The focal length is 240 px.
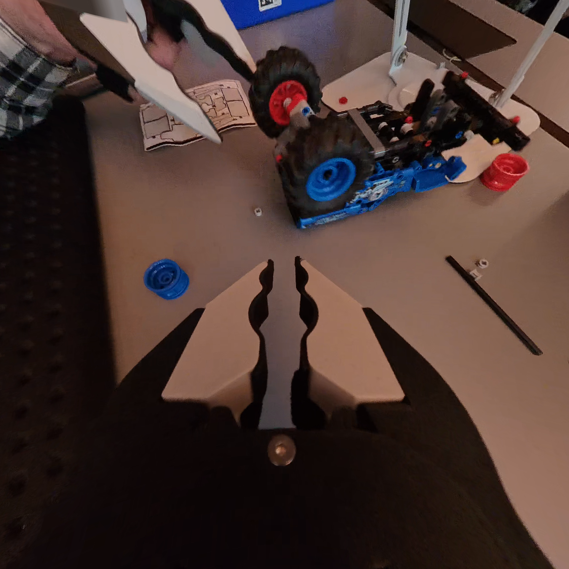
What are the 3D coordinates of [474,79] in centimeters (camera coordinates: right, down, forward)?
(25.4, -27.4, 32.0)

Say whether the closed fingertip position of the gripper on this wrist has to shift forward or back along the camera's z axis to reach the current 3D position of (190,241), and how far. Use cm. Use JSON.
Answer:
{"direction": "forward", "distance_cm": 8.6}

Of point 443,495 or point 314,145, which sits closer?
point 443,495

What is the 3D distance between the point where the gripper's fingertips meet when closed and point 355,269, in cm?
9.1

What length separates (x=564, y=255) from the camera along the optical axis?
21.1cm

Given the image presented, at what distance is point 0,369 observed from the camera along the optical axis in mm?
175

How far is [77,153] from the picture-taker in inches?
10.91

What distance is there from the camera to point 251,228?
0.792ft

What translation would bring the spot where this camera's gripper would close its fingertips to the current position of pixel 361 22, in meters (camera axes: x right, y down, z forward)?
(0.127, -0.417, 0.242)

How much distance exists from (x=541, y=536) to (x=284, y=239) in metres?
0.261

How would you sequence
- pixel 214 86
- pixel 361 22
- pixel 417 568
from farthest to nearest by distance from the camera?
pixel 361 22, pixel 214 86, pixel 417 568

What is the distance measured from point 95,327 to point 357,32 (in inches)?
21.66

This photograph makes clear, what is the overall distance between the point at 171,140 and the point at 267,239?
19.2 centimetres

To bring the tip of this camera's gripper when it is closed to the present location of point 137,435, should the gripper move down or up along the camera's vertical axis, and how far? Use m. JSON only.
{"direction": "down", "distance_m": 0.050}

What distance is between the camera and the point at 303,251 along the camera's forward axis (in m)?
0.227

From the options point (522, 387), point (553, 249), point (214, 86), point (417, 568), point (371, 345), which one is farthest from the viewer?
point (214, 86)

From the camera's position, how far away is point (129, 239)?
24.2 cm

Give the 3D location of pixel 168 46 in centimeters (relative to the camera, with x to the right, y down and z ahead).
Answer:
(-10.1, -20.6, 20.7)

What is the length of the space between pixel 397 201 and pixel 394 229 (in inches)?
1.37

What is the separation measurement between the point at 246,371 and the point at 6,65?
1.159 feet

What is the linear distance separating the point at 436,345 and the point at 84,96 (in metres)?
0.543

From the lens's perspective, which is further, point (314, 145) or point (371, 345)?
point (314, 145)

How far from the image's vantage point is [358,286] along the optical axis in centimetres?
21.0

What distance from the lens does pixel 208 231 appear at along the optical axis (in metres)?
0.242

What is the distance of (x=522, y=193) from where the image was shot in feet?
0.788

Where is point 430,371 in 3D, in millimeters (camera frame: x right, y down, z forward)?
(43, 26, 71)

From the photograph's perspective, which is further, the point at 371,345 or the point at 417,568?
the point at 371,345
